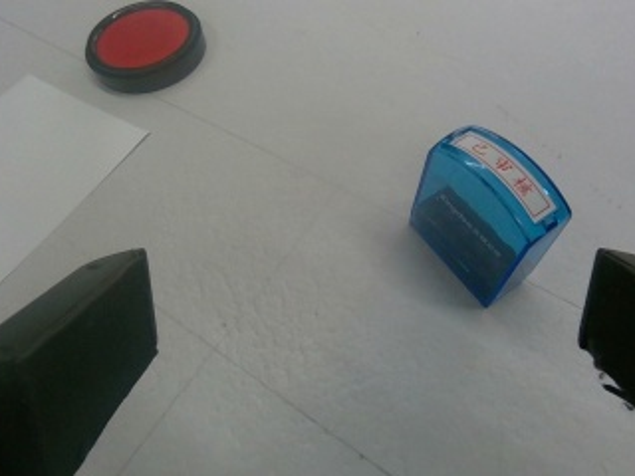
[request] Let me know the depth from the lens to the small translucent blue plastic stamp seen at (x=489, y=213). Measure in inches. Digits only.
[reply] 5.5
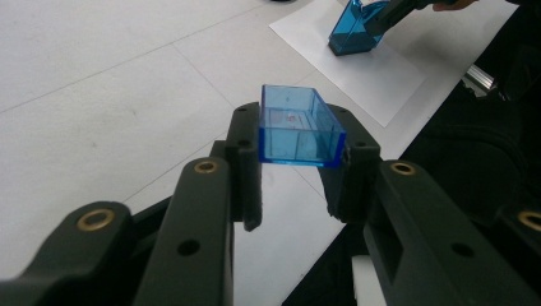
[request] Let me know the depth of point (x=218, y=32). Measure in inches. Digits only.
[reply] 9.8
